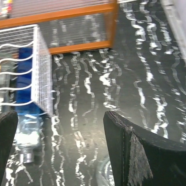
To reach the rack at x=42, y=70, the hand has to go left.
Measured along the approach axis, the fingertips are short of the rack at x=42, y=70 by 9.5 in.
